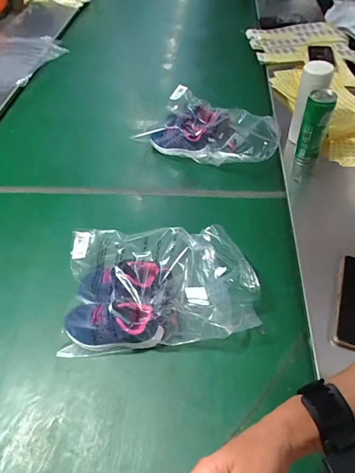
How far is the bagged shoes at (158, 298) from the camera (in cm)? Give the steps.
Edges: (63, 328), (260, 319)
Real size: about 33.3 cm
Size in the image = sqrt((260 - 63)^2 + (328 - 319)^2) = 197 px
Focal length: about 350 px
Distance = focal length * real size / size in the image = 350 * 33.3 / 197 = 59.2 cm
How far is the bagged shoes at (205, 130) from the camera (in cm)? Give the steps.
Edges: (131, 138), (279, 132)
Real size: about 36.7 cm
Size in the image = sqrt((279 - 131)^2 + (138 - 132)^2) = 148 px
Distance = focal length * real size / size in the image = 350 * 36.7 / 148 = 86.8 cm
